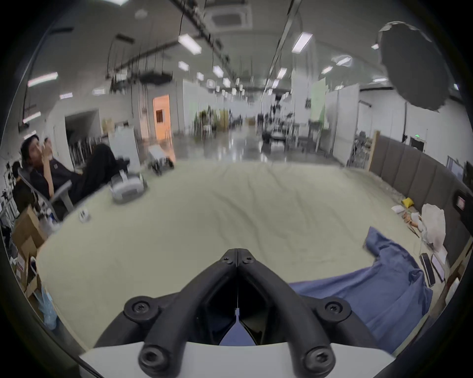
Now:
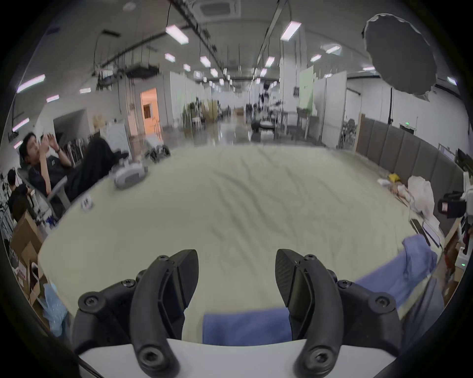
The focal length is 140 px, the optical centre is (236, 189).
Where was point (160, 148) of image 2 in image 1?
[164, 160]
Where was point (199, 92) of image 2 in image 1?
[212, 101]
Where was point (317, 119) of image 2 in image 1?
[329, 132]
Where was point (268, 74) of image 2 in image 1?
[280, 86]
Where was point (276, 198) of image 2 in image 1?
[281, 233]
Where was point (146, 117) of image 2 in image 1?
[158, 121]
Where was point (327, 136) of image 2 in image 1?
[338, 149]
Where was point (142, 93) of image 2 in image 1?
[154, 99]
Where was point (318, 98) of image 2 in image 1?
[330, 111]
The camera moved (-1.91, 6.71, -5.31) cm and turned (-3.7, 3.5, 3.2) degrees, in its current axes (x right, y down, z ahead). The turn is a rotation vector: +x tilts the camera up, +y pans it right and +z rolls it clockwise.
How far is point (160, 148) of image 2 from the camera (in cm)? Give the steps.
Same point in image 1: (164, 160)
Lens distortion: too large to triangulate
Depth by eye ~ 84.0 cm
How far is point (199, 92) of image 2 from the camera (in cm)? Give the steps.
Same point in image 1: (212, 101)
Lens distortion: too large to triangulate
Depth by eye ~ 562.2 cm
